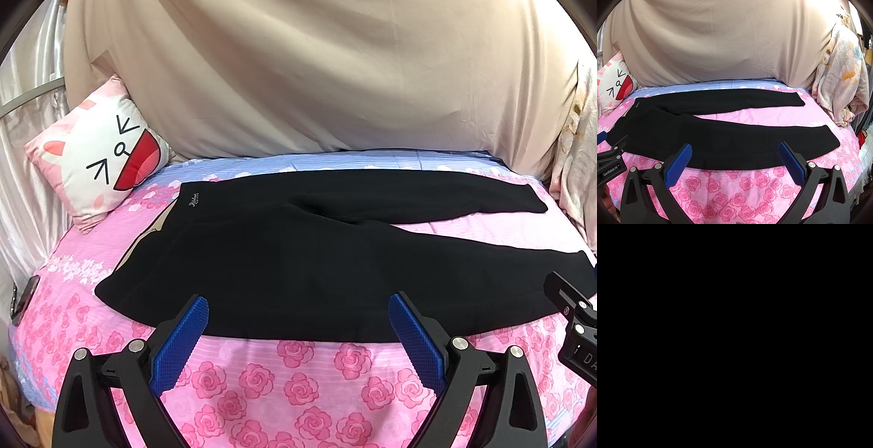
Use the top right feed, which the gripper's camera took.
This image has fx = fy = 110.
Can you tell how much farther the camera is from the point at x=697, y=171 than from the point at x=678, y=167?
A) 18.9 cm
B) 12.7 cm
Answer: B
Which one is closer to the lens, the point at x=709, y=187 or the point at x=724, y=120, in this image?
A) the point at x=709, y=187
B) the point at x=724, y=120
Answer: A
Need the camera-distance difference: the point at x=700, y=87 minus the point at x=750, y=164.
A) 119.8 cm
B) 31.0 cm
C) 60.9 cm
D) 235.4 cm
Answer: B
Say the depth of the point at x=785, y=58.
A) 46.4 cm
B) 31.8 cm
Answer: A
How far are the point at x=678, y=167 and the point at x=697, y=171 from each other?
A) 23.8 cm
B) 15.6 cm
Answer: B
Determine the distance from the point at x=785, y=58 to the point at x=724, y=120.
A) 44.9 cm
B) 27.6 cm
C) 16.9 cm
D) 73.3 cm
Answer: A
Distance, the point at x=700, y=87 to the point at x=709, y=187?
A) 83.0 cm
B) 47.6 cm
C) 27.2 cm
D) 15.6 cm
Answer: B
